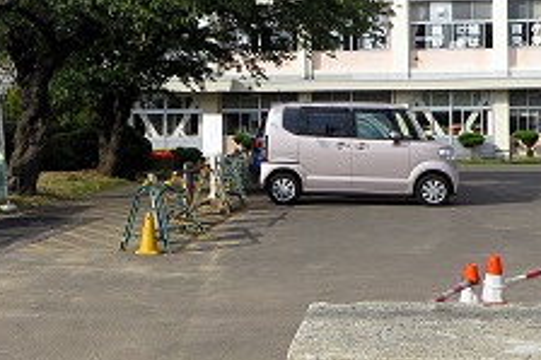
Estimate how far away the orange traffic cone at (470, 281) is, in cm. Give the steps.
Edges: (473, 263), (468, 304)
True size ≈ 29.9 cm
Size in pixels = √((473 - 468)² + (304 - 263)²) = 41 px
Focal length ≈ 1260 px
Distance from the camera = focal length × true size / size in pixels = 1260 × 29.9 / 41 = 918.9 cm
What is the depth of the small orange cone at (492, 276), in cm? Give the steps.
Edges: (494, 253), (493, 304)
True size ≈ 38.1 cm
Size in pixels = √((494 - 493)² + (304 - 253)²) = 51 px
Distance from the camera = focal length × true size / size in pixels = 1260 × 38.1 / 51 = 941.3 cm
